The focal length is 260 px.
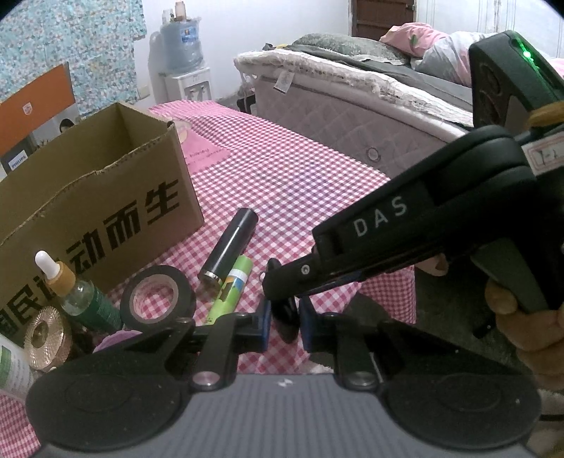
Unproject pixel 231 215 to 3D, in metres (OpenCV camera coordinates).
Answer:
(-0.055, -0.023, 0.262)

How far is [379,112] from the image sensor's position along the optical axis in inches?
19.26

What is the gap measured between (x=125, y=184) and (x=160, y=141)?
39 mm

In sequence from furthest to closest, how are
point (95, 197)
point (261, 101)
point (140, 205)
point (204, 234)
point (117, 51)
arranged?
point (117, 51) > point (261, 101) > point (204, 234) > point (140, 205) > point (95, 197)

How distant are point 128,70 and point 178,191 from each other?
72.59 inches

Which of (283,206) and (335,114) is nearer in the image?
(283,206)

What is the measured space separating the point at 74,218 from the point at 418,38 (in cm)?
112.0

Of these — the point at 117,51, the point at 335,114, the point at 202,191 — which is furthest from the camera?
the point at 117,51

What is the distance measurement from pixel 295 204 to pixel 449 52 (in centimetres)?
79.0

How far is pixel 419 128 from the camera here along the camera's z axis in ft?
1.375

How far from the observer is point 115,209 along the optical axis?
0.161m

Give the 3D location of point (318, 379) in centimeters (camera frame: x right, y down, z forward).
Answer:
(0.8, 3.7, 6.1)

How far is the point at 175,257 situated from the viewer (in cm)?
22.6

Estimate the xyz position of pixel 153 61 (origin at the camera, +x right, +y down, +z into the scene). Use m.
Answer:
(-0.930, -1.242, 1.370)

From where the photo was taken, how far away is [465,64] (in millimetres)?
524

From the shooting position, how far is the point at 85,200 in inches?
5.45

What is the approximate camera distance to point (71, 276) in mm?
127

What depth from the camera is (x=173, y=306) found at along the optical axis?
182 mm

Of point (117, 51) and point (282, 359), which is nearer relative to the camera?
point (282, 359)

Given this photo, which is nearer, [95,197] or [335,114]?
[95,197]

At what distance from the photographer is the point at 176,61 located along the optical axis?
1355 millimetres

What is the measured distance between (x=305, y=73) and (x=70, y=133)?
0.552 meters

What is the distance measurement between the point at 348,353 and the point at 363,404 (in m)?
0.021
